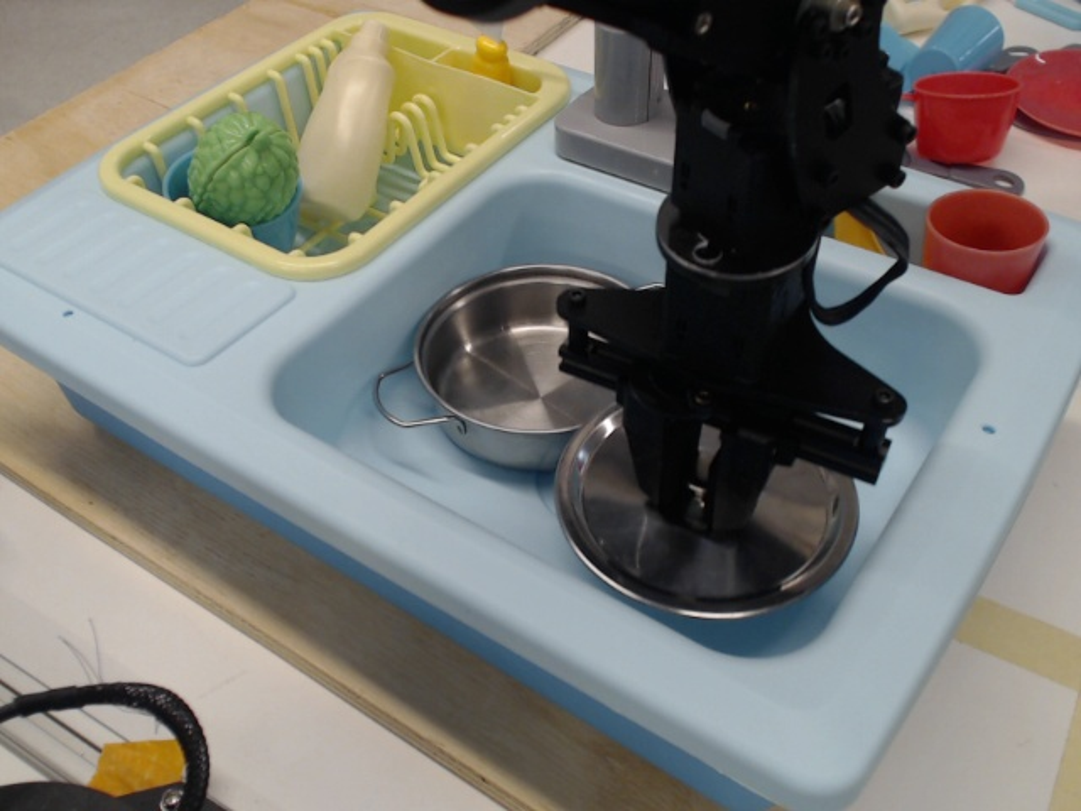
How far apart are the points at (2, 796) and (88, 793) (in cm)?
2.3
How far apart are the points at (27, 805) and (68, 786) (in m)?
0.010
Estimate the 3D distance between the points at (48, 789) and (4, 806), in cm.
1.1
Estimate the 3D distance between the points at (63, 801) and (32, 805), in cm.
0.8
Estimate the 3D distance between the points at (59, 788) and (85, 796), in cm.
0.8
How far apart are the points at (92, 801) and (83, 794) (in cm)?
0.3
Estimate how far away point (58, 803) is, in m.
0.269
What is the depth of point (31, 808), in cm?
26.8
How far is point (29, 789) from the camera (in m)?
0.271
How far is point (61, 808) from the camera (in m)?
0.268
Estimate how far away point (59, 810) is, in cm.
26.7
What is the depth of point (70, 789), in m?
0.271
